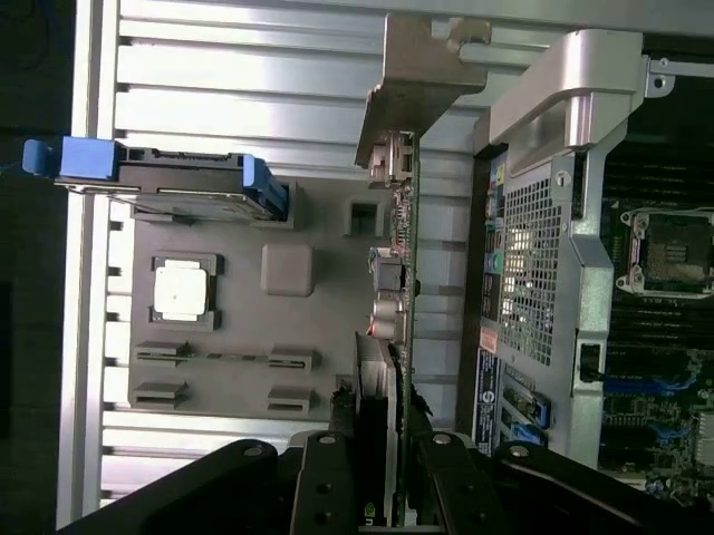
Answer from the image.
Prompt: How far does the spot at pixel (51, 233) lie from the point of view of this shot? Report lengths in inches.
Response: 49.0 inches

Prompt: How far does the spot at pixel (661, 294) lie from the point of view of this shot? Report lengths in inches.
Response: 14.6 inches

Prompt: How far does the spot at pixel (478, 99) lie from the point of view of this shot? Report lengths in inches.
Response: 15.1 inches

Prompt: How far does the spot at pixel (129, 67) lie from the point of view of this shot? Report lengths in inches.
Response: 14.9 inches

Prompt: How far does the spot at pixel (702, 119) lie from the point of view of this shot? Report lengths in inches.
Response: 11.7 inches

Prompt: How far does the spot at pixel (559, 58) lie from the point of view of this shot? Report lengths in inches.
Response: 8.9 inches

